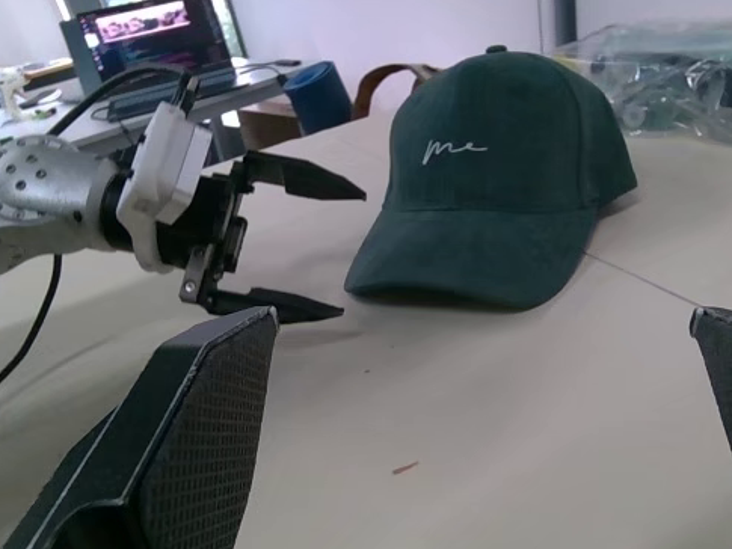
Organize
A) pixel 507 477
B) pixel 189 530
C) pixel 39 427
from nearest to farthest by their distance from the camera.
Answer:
pixel 189 530 → pixel 507 477 → pixel 39 427

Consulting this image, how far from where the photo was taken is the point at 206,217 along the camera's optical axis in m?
0.340

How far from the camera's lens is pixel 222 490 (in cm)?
7.7

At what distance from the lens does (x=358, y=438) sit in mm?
288

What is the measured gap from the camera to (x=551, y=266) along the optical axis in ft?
1.281

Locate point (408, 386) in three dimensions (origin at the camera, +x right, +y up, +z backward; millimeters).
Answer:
(22, -60, -318)

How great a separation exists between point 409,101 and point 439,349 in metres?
0.243

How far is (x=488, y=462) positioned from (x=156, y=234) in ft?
0.689

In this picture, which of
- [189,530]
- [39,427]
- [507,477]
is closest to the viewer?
[189,530]

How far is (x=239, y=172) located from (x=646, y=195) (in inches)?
12.92

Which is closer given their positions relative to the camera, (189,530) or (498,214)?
(189,530)

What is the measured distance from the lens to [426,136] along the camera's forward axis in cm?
45.5

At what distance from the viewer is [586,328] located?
0.339m

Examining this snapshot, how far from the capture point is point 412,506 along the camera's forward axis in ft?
0.798

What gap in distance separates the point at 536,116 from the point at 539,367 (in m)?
0.199

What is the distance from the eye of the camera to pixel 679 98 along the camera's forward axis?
0.563 m

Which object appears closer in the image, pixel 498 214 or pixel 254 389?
pixel 254 389

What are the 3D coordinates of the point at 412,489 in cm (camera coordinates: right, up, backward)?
(2.0, -9.2, -25.2)

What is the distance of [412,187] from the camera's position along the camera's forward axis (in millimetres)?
455

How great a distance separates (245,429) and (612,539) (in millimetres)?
180

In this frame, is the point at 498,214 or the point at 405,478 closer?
the point at 405,478

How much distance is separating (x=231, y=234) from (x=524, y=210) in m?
0.203

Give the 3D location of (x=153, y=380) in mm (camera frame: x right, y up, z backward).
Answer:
(-25, -13, -72)
